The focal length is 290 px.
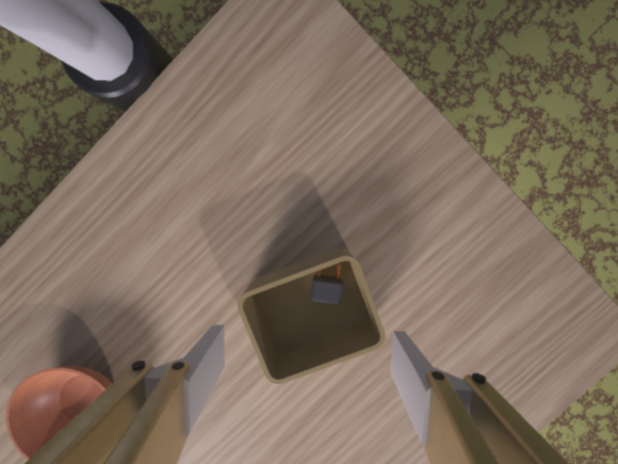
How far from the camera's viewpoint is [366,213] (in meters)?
0.32

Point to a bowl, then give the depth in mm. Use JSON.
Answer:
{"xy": [49, 404], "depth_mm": 329}

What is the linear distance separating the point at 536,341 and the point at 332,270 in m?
0.25

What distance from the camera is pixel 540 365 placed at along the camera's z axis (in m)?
0.34

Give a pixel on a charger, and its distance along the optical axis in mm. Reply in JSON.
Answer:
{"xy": [327, 287], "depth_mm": 304}

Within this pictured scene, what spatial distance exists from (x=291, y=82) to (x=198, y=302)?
260 millimetres

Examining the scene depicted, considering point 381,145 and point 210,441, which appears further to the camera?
point 210,441

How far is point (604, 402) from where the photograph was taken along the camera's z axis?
3.872 feet

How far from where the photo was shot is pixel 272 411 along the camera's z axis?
0.34 m

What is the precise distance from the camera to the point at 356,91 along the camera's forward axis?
0.31m

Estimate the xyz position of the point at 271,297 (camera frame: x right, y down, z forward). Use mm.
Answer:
(-42, 73, 328)

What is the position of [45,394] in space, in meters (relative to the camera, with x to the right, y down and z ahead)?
(-0.293, 0.180, 0.324)

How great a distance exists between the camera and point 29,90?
41.13 inches

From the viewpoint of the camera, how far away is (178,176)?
0.32 m

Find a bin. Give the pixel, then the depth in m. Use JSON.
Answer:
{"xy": [307, 324], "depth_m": 0.331}

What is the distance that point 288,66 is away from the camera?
1.012 feet

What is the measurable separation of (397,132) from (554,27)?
48.38 inches

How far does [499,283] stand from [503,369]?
10.2 cm
